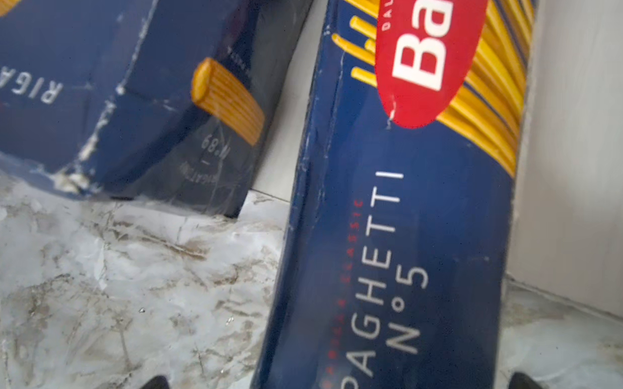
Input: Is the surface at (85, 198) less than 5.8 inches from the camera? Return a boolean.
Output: True
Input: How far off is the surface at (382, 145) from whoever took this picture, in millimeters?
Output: 99 millimeters, roughly.
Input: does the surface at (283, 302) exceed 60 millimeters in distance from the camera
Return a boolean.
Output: True
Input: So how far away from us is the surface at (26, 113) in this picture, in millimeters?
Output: 98 millimeters or so.
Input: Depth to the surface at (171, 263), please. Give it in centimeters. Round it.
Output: Around 23 centimeters.
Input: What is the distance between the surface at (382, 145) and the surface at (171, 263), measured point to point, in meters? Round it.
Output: Estimated: 0.18 meters.
